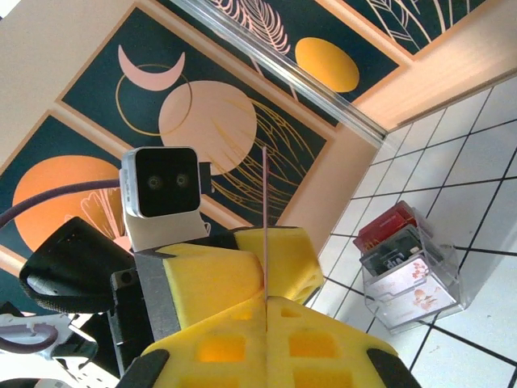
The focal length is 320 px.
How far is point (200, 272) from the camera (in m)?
0.12
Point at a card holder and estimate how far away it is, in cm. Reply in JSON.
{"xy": [415, 287], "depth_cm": 36.4}
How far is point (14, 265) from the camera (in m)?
0.69
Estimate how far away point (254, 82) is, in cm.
85.7
